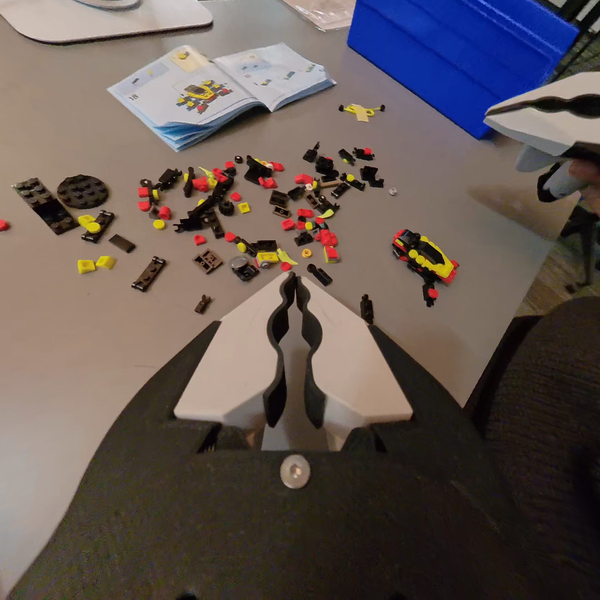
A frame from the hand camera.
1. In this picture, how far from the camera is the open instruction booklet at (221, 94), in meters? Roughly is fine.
about 0.26 meters
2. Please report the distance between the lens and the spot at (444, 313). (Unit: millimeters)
about 233 millimeters
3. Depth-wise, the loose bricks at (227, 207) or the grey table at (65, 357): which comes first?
the grey table
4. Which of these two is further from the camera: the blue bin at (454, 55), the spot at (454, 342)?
the blue bin at (454, 55)
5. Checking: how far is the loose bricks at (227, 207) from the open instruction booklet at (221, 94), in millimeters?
about 140 millimeters
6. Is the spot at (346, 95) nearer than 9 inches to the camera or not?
no
